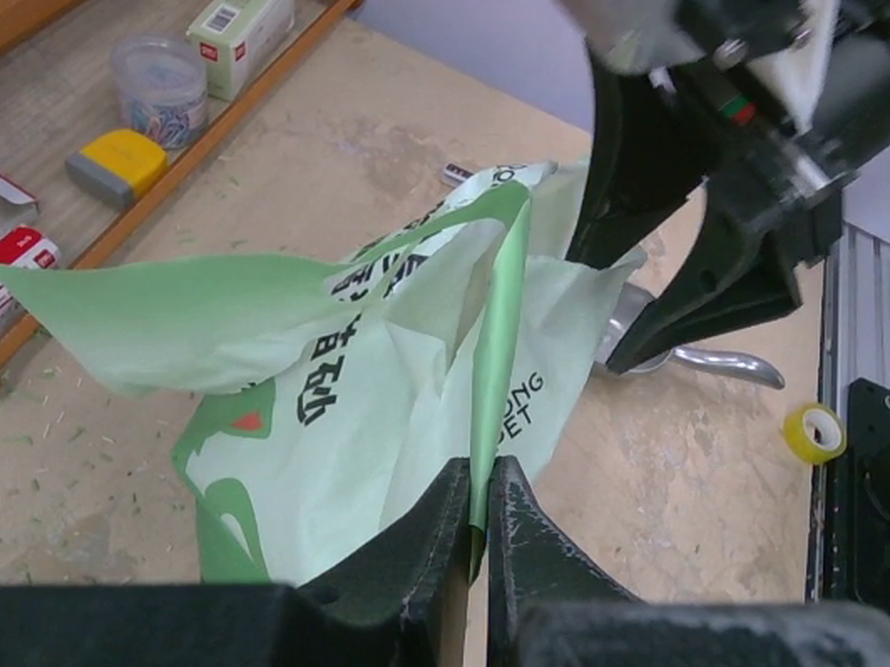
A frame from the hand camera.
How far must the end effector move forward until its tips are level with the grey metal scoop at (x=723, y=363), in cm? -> Roughly 24 centimetres.
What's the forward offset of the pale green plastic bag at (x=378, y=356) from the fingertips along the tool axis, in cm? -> Roughly 5 centimetres.
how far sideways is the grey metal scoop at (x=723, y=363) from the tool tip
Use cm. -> 16 centimetres right.
